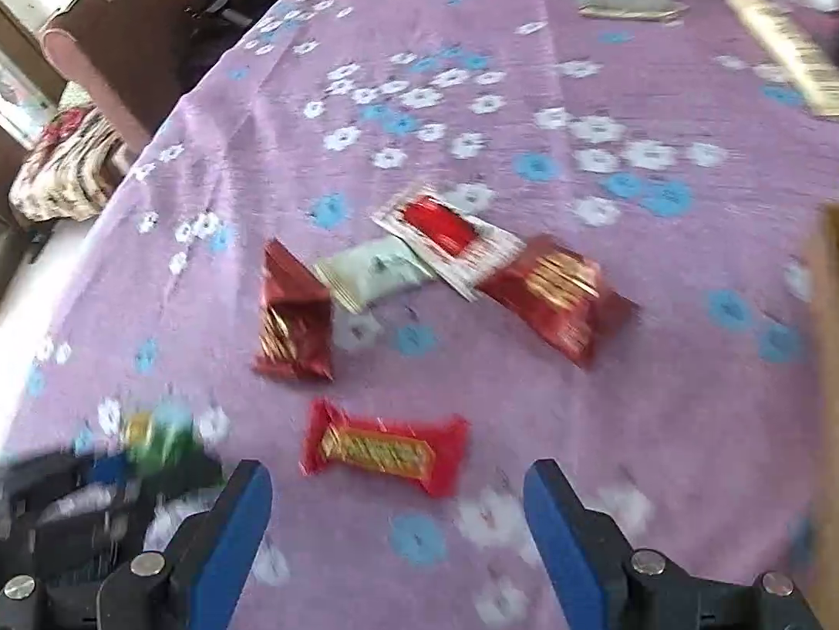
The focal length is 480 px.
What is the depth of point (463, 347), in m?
0.21
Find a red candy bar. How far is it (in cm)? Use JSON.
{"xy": [419, 452], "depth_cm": 18.7}
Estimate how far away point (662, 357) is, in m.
0.18
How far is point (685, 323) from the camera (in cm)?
18.2
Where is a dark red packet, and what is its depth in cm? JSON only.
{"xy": [294, 326], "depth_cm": 22.1}
